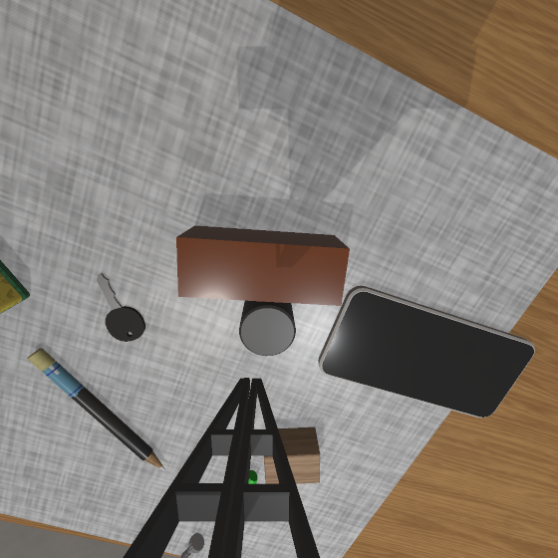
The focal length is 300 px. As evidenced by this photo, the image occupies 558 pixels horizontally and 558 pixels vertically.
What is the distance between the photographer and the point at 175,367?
0.231 m

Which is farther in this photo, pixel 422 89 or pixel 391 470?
pixel 391 470

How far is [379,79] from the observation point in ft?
0.572

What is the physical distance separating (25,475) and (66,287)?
0.188 metres

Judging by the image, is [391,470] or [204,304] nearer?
[204,304]

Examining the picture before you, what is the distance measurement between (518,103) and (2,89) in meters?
0.301

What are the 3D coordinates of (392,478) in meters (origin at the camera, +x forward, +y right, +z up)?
(0.276, 0.104, -0.183)

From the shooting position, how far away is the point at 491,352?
0.741 ft

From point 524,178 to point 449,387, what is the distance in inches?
6.17

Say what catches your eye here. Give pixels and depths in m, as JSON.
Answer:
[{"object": "key", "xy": [121, 315], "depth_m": 0.213}, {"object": "phone", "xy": [422, 353], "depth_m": 0.224}, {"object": "cylinder", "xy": [267, 327], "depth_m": 0.180}, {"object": "block", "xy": [261, 265], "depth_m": 0.165}, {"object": "bolt", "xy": [194, 545], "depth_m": 0.280}, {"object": "pen", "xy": [93, 406], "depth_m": 0.230}]

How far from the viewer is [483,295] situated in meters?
0.220

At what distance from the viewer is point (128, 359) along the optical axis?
8.98 inches

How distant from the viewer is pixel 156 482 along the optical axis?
0.269 m

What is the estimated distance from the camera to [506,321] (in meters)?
0.227

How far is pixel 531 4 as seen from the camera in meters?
0.165

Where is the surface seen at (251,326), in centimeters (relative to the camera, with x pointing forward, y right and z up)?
(17.9, -1.6, -2.8)

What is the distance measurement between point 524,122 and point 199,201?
8.13 inches

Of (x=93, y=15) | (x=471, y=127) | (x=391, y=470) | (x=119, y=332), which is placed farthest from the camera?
(x=391, y=470)
